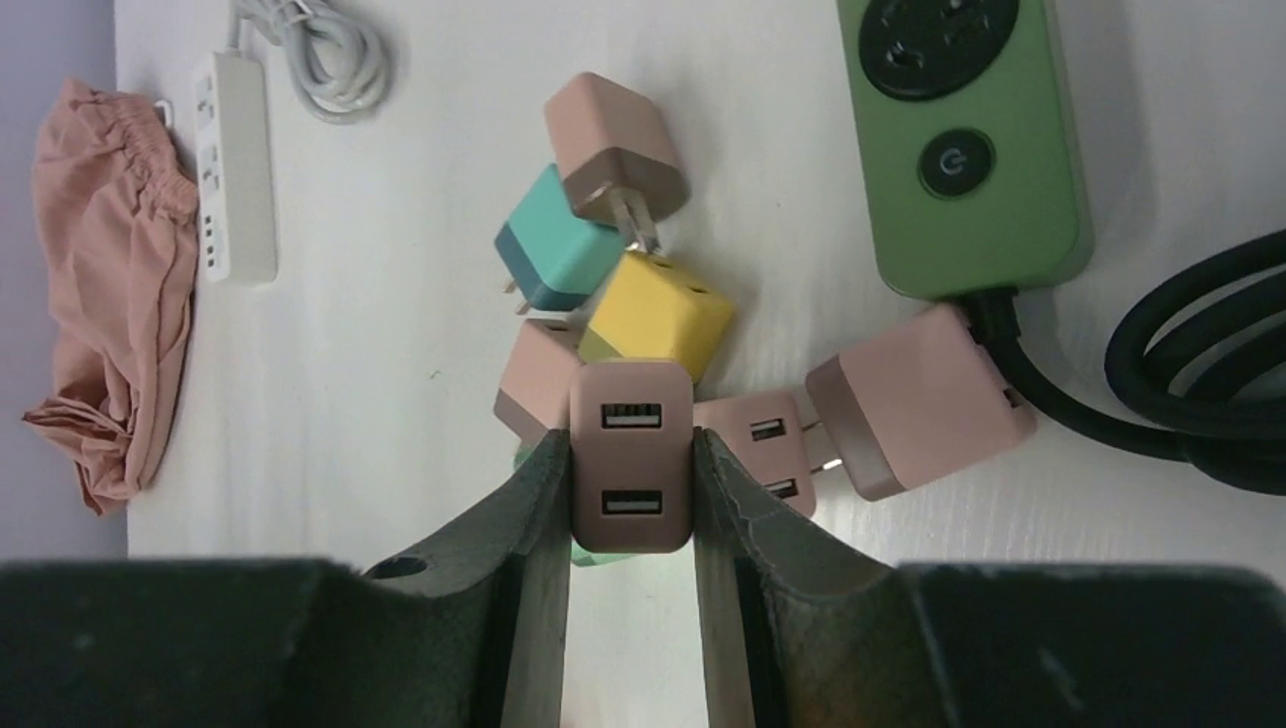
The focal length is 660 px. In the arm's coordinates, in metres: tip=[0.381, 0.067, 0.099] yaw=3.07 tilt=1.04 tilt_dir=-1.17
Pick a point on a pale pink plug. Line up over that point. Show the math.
Pale pink plug: pixel (542, 367)
Going straight down, the gripper lands at: (747, 422)
Error right in the picture: about -0.095 m
Error up in the picture: about 0.015 m
Picture right, in the arm's axes = (cos(yaw), sin(yaw)) = (cos(3.07), sin(3.07)) = (-0.997, 0.072)
Picture up, in the arm's axes = (-sin(yaw), cos(yaw)) = (-0.072, -0.997)
Move = error right * picture right + error up * picture up = -0.095 * (-0.997, 0.072) + 0.015 * (-0.072, -0.997) = (0.094, -0.022) m
Target = tip + move = (0.381, 0.067) + (0.094, -0.022) = (0.475, 0.045) m
Distance to move = sqrt(0.094^2 + (-0.022)^2) = 0.097 m
Already lined up (within 0.02 m)? 0.097 >= 0.02, so no
